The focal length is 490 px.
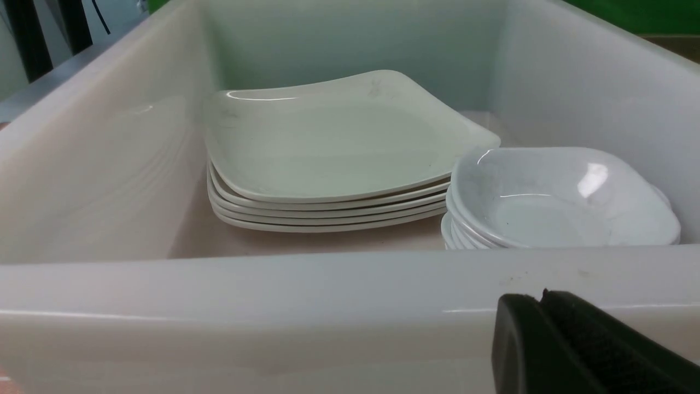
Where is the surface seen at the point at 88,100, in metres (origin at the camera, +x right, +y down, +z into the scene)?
(-0.153, -0.059, 0.288)

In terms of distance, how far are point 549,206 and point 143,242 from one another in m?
0.284

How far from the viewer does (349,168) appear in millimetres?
438

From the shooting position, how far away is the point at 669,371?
3.49 inches

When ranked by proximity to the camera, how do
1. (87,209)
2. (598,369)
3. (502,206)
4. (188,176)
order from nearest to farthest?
(598,369) < (87,209) < (502,206) < (188,176)

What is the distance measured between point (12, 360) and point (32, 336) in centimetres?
2.0

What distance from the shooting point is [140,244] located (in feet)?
1.117

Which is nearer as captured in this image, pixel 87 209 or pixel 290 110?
pixel 87 209

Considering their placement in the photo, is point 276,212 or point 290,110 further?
point 290,110

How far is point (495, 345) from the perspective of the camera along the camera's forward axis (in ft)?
0.390

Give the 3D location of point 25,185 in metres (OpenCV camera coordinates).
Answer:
(-0.150, -0.008, 0.228)

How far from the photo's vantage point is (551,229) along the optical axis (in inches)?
12.89

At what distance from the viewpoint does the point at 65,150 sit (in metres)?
0.261

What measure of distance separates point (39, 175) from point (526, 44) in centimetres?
45.3

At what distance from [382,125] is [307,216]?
16.5cm

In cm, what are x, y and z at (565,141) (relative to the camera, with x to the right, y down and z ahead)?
(18.8, -5.4, 43.8)

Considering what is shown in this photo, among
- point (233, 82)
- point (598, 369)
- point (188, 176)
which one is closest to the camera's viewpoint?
point (598, 369)

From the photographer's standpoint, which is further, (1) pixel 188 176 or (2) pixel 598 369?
(1) pixel 188 176

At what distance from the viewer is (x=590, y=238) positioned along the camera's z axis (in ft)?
1.035

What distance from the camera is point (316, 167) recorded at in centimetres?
44.1

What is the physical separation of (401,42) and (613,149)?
0.286 m

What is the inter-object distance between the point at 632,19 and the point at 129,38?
569mm

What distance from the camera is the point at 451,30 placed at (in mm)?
566
